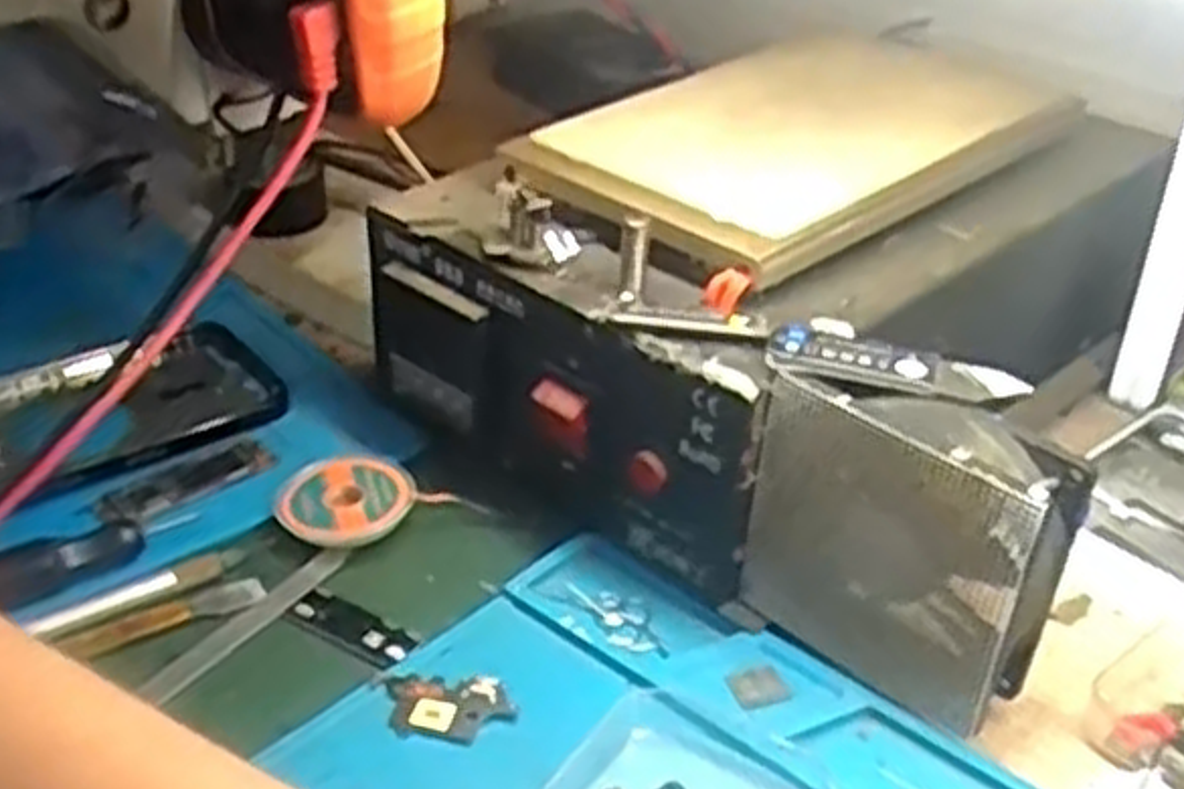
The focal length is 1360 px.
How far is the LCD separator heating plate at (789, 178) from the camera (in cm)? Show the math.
Endpoints: (498, 152), (1080, 101)
Physical span ≈ 20.4 cm
Apparent span = √((1080 - 498)² + (152 - 101)²) = 584 px
Depth = focal length · physical span / apparent span = 1360 · 20.4 / 584 = 47.5 cm
